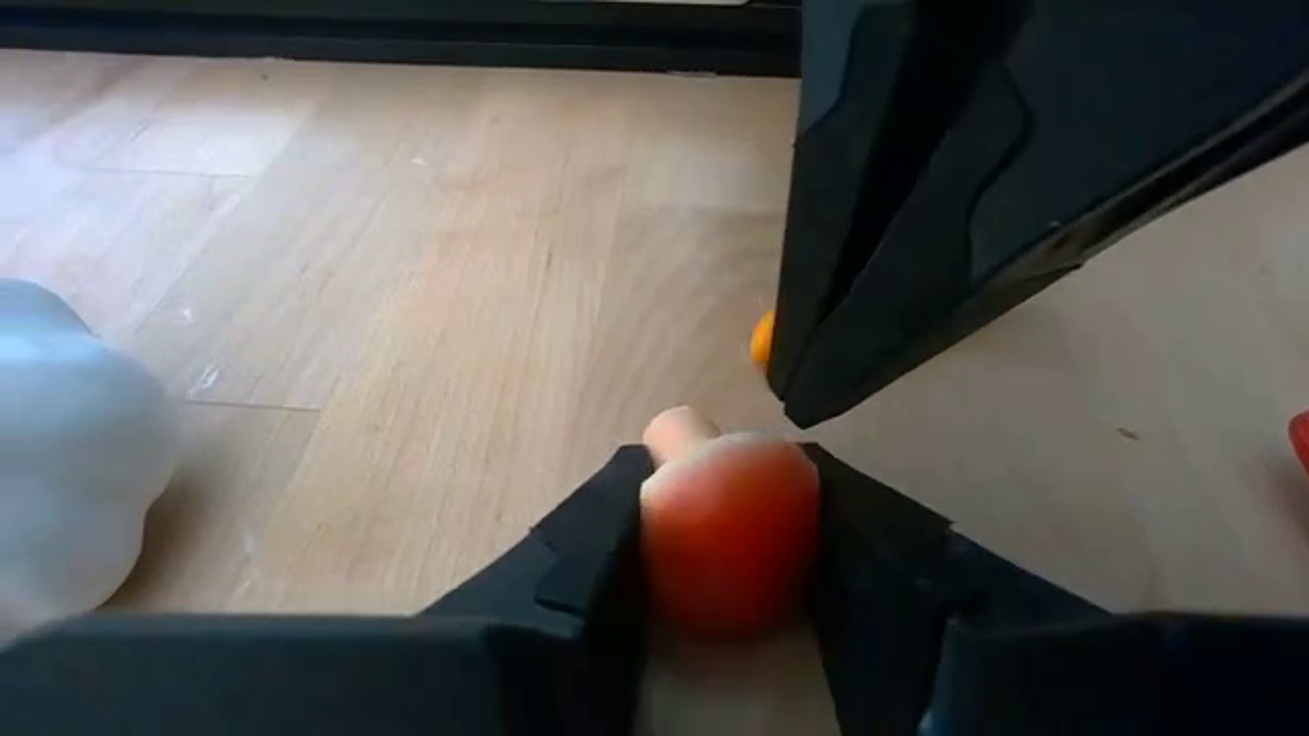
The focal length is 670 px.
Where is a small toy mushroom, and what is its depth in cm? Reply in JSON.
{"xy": [729, 534], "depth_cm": 8.2}
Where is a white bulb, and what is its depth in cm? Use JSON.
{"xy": [60, 471], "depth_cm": 8.7}
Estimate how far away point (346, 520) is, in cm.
10.6
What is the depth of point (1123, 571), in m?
0.098
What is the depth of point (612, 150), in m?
0.171
